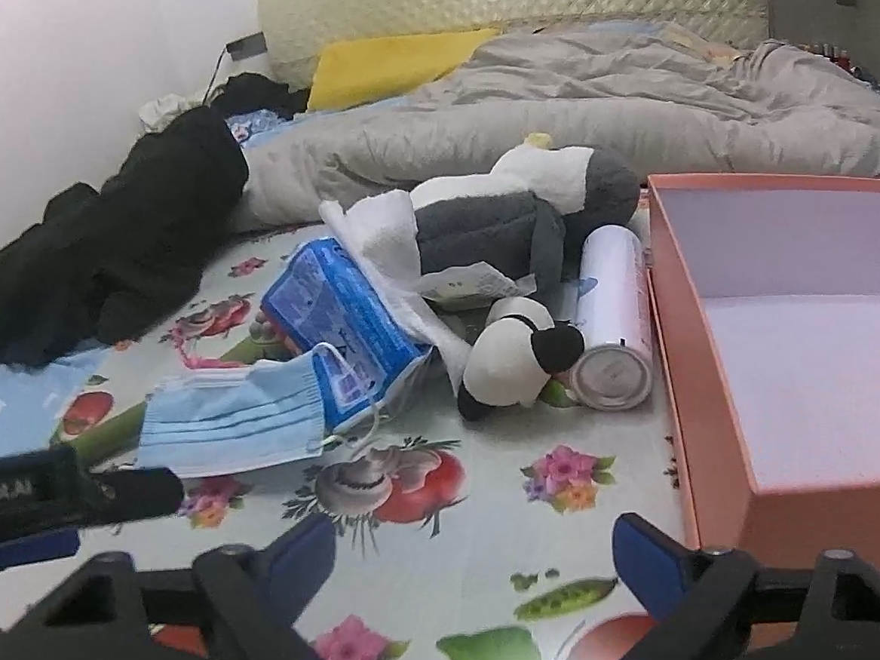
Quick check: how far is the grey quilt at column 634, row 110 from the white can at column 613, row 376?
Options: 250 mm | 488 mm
488 mm
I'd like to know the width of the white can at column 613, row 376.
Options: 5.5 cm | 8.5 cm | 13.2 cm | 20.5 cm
5.5 cm
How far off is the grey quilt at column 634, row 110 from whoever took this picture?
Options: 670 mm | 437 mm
670 mm
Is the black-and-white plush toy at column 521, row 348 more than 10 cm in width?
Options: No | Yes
No
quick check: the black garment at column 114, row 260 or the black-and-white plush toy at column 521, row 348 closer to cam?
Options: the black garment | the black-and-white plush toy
the black-and-white plush toy
